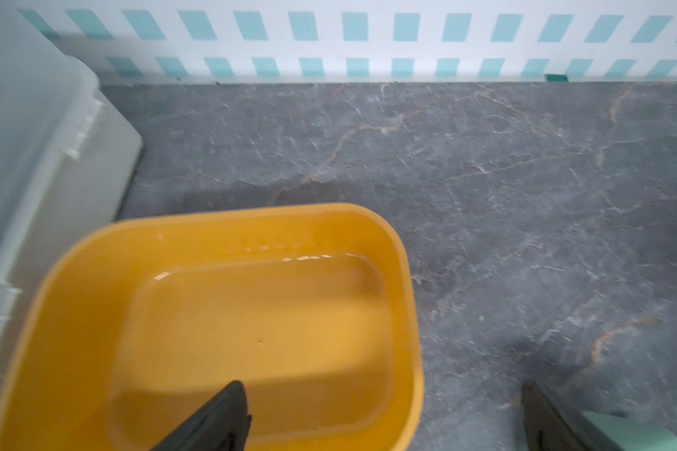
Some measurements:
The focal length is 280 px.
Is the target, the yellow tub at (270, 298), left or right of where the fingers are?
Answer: left
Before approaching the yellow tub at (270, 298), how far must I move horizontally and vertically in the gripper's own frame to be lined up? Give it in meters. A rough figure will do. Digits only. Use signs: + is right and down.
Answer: (-0.10, 0.06)
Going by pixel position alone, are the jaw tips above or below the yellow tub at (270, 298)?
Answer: below
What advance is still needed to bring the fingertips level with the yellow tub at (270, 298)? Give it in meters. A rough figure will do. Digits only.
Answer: 0.14
